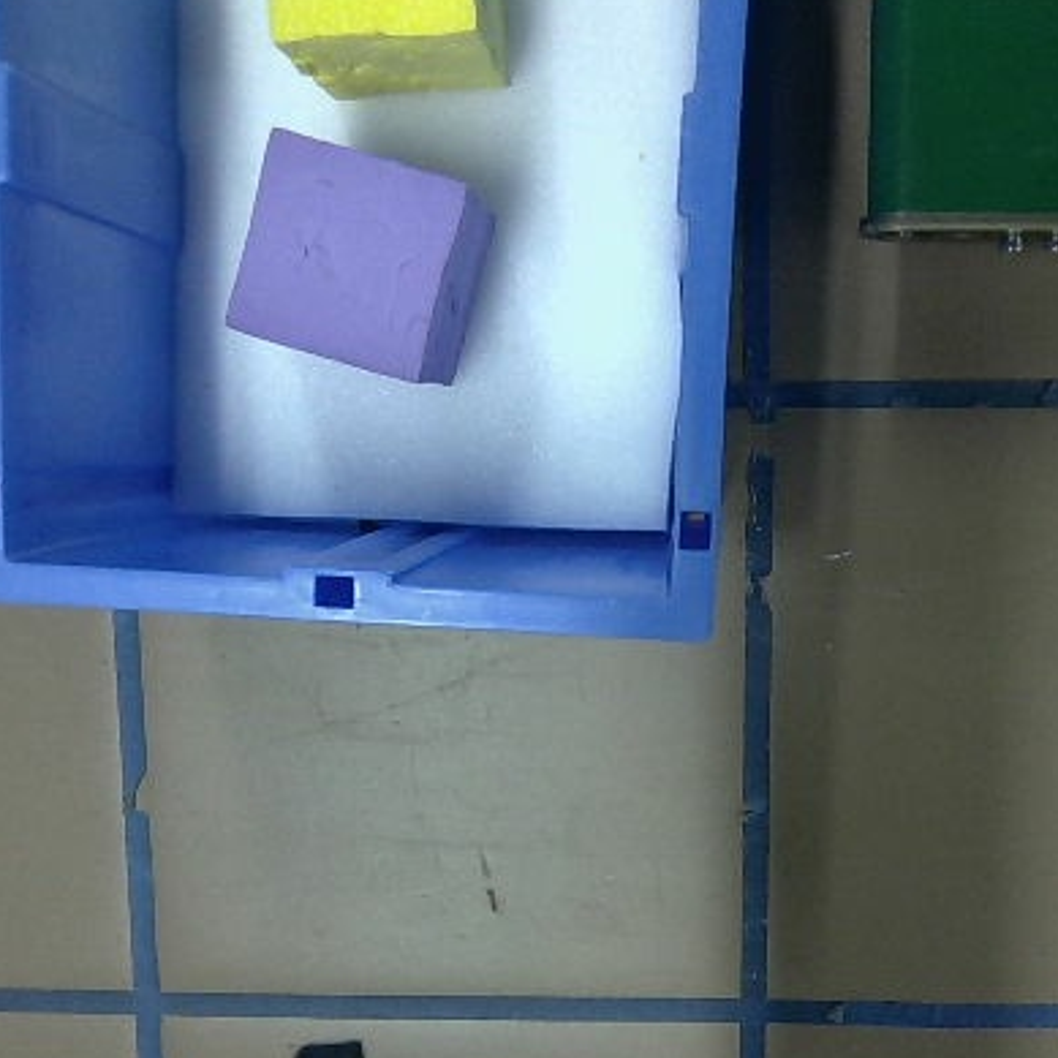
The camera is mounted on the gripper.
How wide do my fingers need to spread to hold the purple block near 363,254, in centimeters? My estimate is 7.0 centimeters.
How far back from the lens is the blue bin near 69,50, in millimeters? Maybe 363 millimeters.
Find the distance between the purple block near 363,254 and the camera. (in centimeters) Roughly 37.7 centimeters.
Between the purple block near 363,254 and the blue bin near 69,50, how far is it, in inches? About 3.9 inches.
